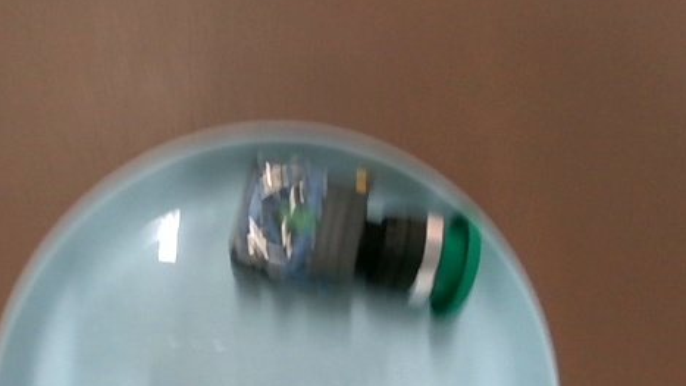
Find the depth of the green cap. [centimeters] A rough figure will do. Tell me briefly. -> Estimated at 19 centimetres.
Hey, how wide's the green cap in centimeters? A rough figure will do. Tell me briefly. -> About 1 centimetre, judging by the image.
Let me know the length of the green cap. [centimeters] A rough figure will do. Tell me briefly. -> Best guess, 3 centimetres.
How far does the light blue plate lie from the point of view of this shot in centimeters? A rough figure will do. Answer in a sentence. -> The light blue plate sits about 19 centimetres away.
